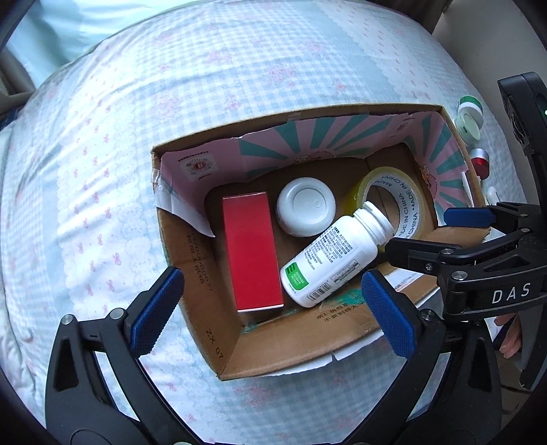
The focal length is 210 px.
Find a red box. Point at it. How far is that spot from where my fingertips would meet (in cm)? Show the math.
Where the fingertips would meet: pixel (273, 264), depth ≈ 13.1 cm
Red box: pixel (248, 220), depth ≈ 18.3 cm
Forward = object depth - fingertip depth = 18.3 - 13.1 = 5.2 cm
Right of the fingertips ≈ -2.2 cm
Down from the fingertips ≈ -2.5 cm
Distance = √(forward² + right² + down²) = √(5.2² + (-2.2)² + (-2.5)²) = 6.2 cm
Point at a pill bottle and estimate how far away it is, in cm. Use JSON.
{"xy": [342, 251], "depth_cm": 16.0}
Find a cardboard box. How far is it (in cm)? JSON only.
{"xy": [236, 351], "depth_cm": 13.9}
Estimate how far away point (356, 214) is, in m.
0.173
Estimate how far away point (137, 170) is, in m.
0.225
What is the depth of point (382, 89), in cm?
28.3
